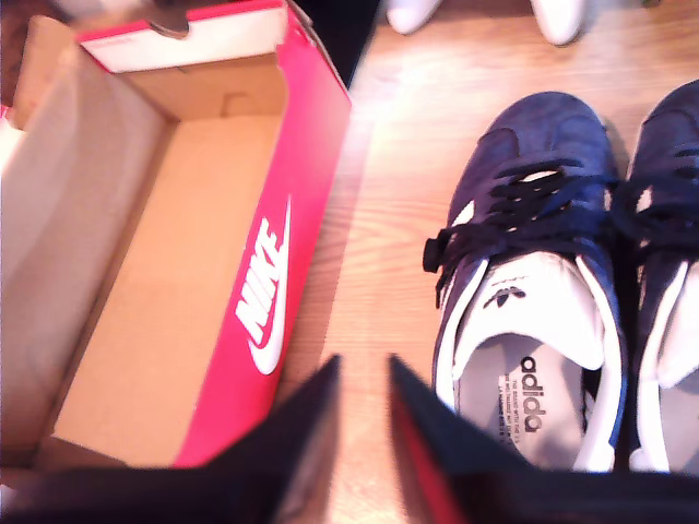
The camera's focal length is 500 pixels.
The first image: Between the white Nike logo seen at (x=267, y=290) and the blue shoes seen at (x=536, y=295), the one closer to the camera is the blue shoes.
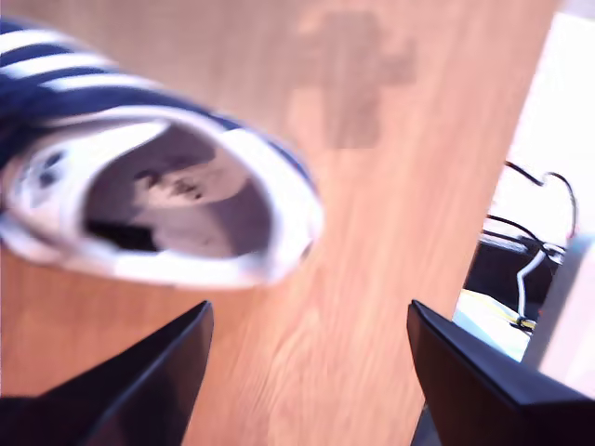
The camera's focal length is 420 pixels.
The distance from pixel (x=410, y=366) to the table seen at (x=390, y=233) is 91 mm.
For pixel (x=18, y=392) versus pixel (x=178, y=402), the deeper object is pixel (x=18, y=392).
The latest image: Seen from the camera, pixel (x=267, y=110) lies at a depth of 255 mm.
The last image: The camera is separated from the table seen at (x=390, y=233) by 267 mm.
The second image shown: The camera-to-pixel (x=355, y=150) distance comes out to 258 mm.
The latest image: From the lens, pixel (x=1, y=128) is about 171 mm away.
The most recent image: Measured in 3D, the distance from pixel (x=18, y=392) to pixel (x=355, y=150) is 275 mm.
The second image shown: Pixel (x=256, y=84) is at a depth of 253 mm.
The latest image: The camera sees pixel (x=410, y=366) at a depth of 282 mm.
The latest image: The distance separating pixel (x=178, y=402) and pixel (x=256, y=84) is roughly 196 mm.
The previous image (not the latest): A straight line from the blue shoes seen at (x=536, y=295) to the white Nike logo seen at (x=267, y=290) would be 167 mm long.
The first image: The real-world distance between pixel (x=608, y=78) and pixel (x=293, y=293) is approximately 269 mm.
